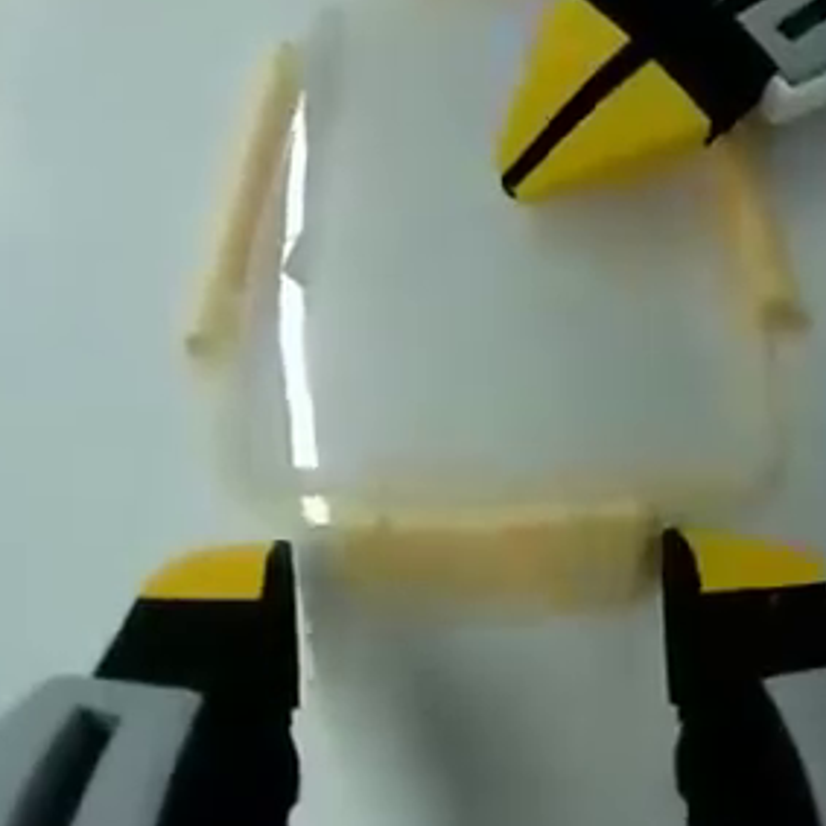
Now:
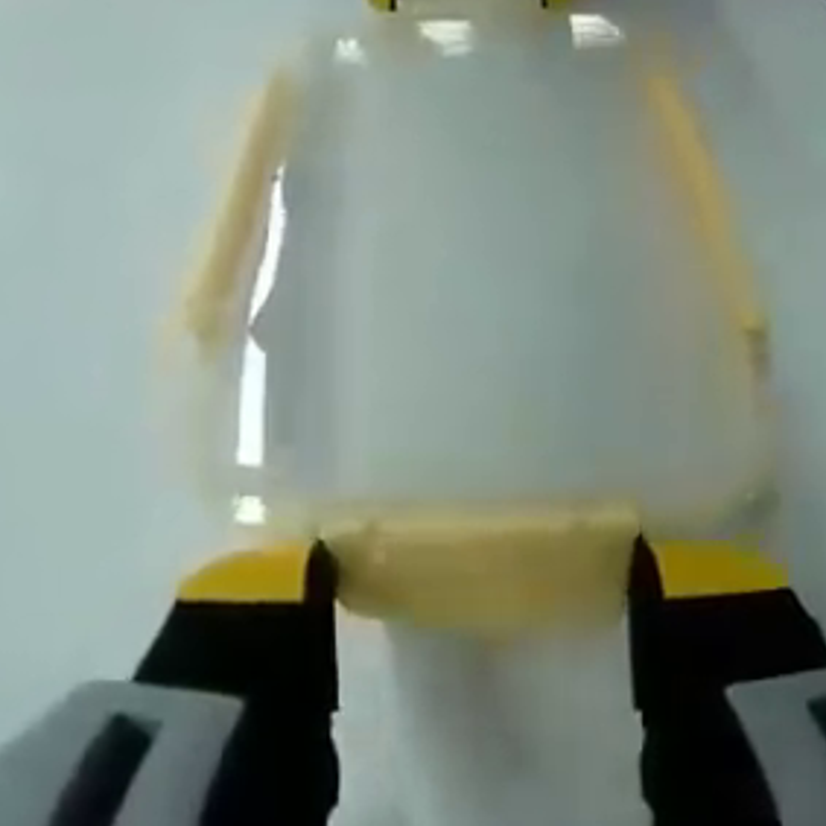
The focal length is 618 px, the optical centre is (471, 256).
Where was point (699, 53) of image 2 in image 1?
hidden
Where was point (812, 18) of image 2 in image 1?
out of view
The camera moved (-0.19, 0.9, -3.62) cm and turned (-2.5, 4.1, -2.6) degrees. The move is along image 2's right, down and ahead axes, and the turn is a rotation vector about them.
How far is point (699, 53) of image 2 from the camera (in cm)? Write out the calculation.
In image 1: hidden, so can't triangulate
Depth by eye: about 24.2 cm
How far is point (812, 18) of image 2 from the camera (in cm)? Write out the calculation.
In image 1: out of view, so can't triangulate
Depth by eye: about 26.0 cm
